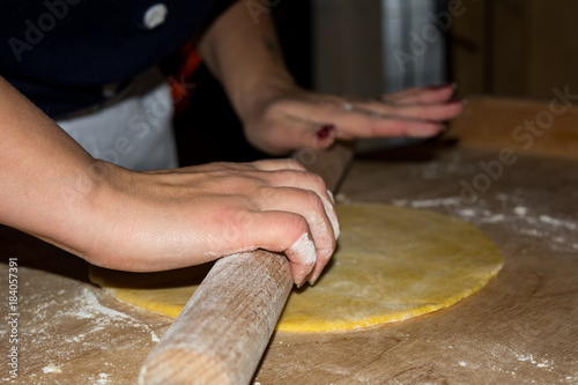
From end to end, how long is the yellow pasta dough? 290 mm
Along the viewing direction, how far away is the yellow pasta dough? 732 mm
